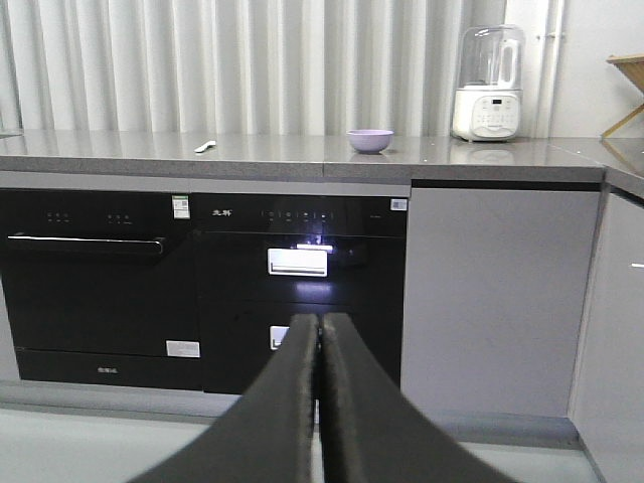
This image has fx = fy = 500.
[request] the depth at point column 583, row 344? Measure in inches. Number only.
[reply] 52.4
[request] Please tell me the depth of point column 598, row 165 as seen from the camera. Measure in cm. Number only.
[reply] 120.5
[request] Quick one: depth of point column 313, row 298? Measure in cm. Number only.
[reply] 139.7
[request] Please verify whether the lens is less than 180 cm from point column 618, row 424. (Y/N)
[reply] Y.
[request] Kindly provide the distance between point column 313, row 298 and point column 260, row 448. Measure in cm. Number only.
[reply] 134.3
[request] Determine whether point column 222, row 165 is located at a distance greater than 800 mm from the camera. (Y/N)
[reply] Y.
